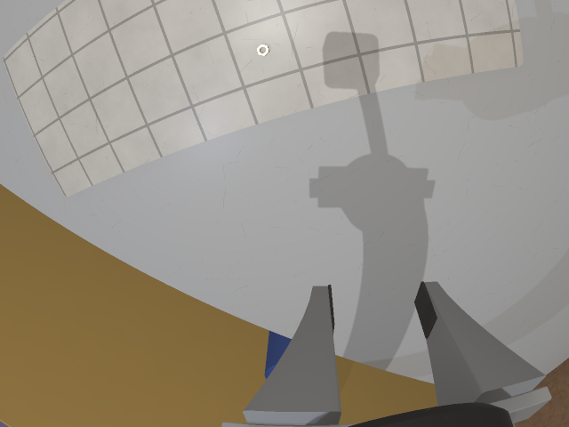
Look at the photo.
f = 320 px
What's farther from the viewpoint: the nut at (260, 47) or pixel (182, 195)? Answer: Pixel (182, 195)
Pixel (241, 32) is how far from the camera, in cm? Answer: 25.7 cm
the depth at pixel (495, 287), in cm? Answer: 40.3 cm
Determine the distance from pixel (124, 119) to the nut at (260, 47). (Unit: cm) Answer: 16.2 cm
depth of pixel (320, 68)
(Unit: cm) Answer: 27.1 cm
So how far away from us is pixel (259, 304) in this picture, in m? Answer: 0.435 m
